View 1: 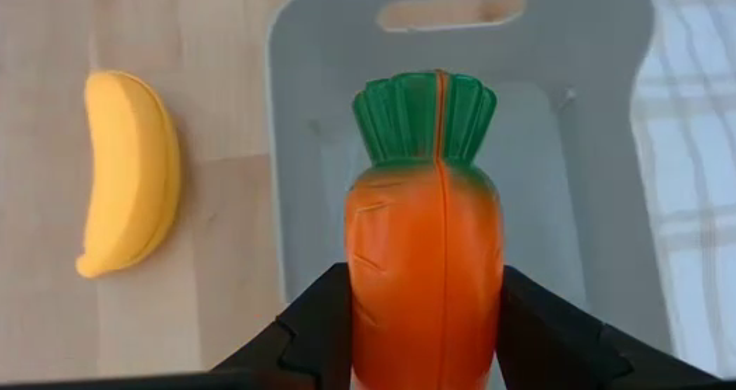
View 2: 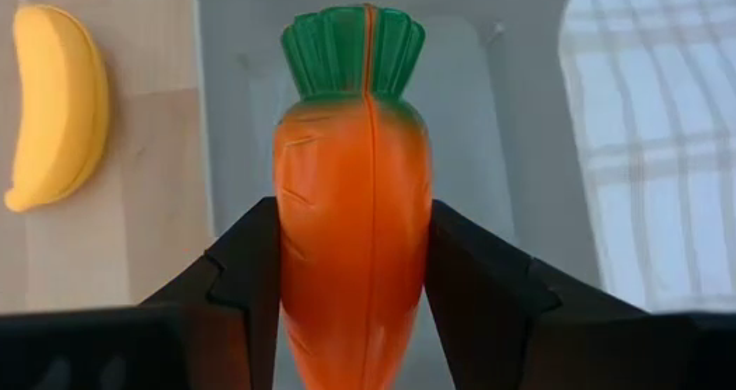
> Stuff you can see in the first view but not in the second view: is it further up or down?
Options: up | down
up
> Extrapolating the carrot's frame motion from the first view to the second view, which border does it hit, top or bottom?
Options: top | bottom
top
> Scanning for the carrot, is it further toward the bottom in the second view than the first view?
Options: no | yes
no
